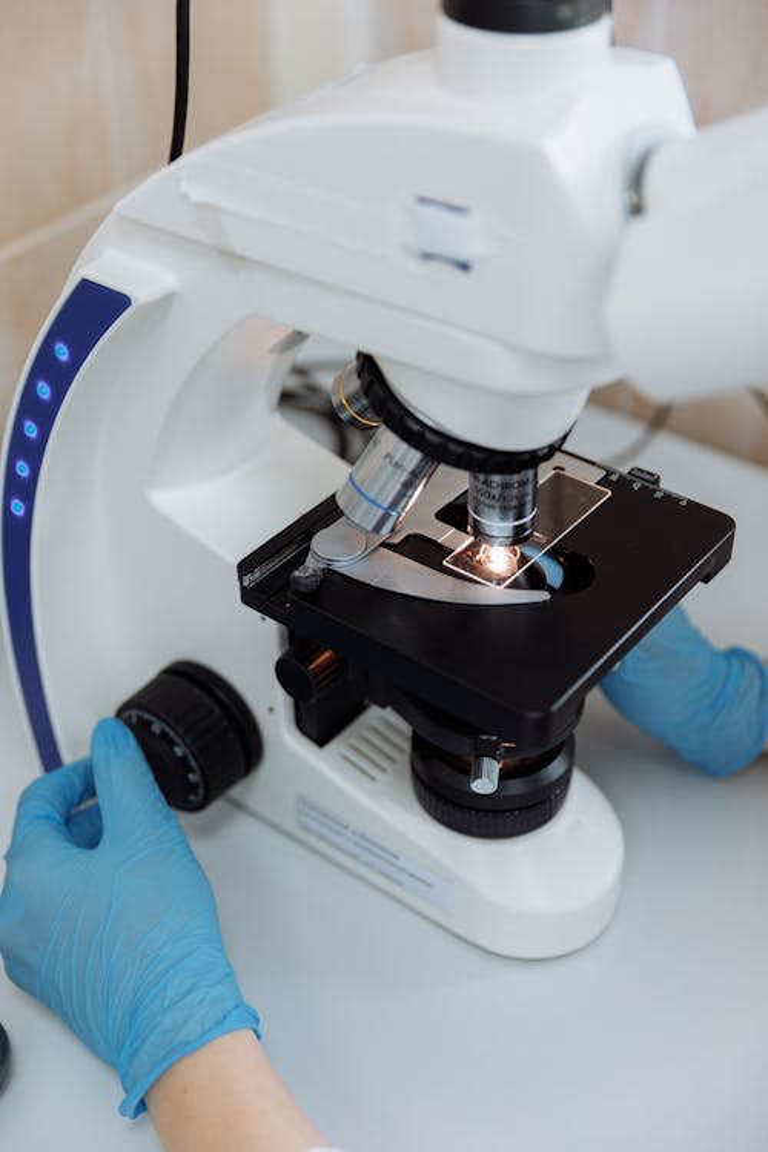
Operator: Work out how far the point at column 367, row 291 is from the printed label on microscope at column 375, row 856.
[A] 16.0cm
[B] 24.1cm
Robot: B
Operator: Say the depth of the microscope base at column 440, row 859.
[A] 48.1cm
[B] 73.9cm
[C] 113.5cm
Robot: B
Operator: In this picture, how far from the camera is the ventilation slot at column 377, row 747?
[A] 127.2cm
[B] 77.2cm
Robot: B
